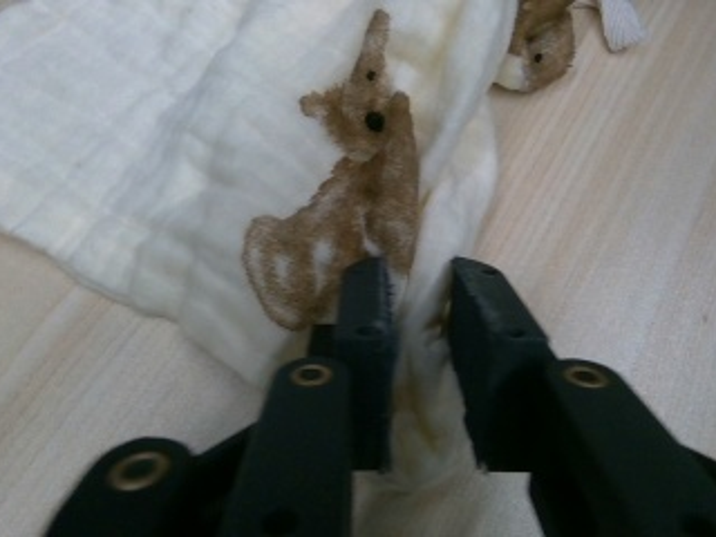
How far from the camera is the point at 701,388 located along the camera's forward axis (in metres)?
0.11

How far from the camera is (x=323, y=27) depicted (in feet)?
0.42

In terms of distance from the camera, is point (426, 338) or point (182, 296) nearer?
point (426, 338)

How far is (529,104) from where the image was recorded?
13.7 cm

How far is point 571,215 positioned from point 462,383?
6.5 cm

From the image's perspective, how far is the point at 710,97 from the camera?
0.454 ft

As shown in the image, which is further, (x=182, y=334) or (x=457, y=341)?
(x=182, y=334)

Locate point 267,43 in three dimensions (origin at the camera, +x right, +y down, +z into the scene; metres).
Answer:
(-0.024, -0.059, 0.127)

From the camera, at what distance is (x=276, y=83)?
123mm

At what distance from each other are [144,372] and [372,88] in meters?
0.08

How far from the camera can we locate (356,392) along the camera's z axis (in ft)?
0.24

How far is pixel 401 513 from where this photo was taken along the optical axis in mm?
98

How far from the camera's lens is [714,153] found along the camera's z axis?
0.13 meters

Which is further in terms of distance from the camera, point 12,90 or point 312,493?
point 12,90

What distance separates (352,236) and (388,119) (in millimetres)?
26

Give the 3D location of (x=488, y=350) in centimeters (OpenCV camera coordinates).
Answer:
(2.0, 1.2, 7.3)

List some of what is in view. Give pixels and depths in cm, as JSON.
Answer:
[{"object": "cloth", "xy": [124, 135], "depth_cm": 13.5}]
